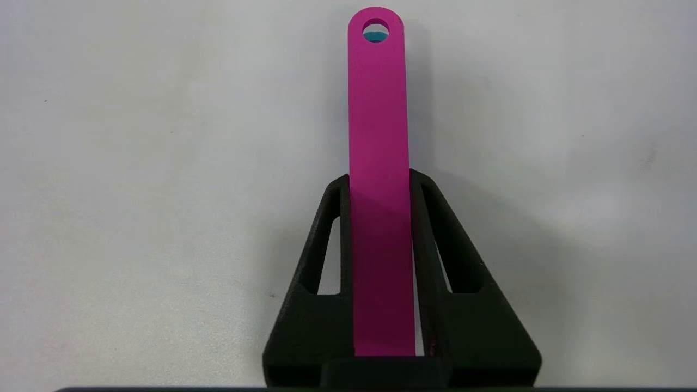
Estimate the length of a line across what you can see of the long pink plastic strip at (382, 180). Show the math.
True span ≈ 1.9 cm
Endpoints: (349, 182), (409, 180)
Span in pixels = √((409 − 349)² + (182 − 180)²) = 60 px
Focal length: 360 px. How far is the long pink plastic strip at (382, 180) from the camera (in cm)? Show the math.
Distance from the camera = focal length × true span / span in pixels = 360 × 1.9 / 60 = 11.4 cm
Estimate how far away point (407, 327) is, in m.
0.11
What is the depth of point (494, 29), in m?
0.14
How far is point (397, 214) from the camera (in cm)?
11.5
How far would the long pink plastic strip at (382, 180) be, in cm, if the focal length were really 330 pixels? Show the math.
Distance from the camera = focal length × true span / span in pixels = 330 × 1.9 / 60 = 10.4 cm
